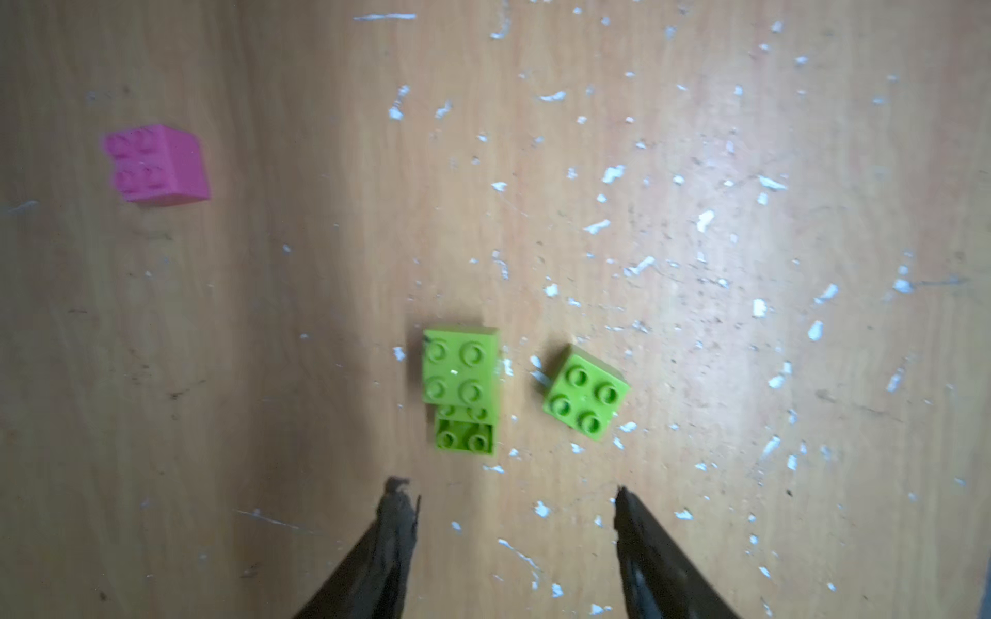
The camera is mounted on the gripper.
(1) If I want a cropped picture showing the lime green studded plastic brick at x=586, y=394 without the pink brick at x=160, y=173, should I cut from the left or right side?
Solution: Left
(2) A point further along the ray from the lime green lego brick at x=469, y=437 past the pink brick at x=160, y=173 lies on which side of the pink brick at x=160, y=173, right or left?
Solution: Left
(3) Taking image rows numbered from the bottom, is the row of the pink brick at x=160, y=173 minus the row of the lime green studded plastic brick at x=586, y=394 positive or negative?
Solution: Positive
